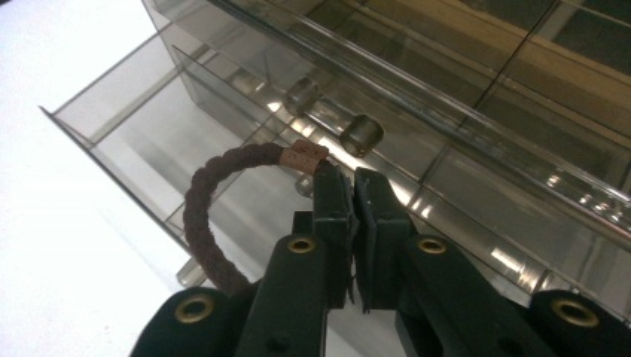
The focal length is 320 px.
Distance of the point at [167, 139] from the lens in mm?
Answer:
208 mm.
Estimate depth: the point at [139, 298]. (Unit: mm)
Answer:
165 mm.
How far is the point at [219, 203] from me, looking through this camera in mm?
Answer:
188 mm.
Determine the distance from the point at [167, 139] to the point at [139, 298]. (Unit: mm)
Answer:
97 mm.
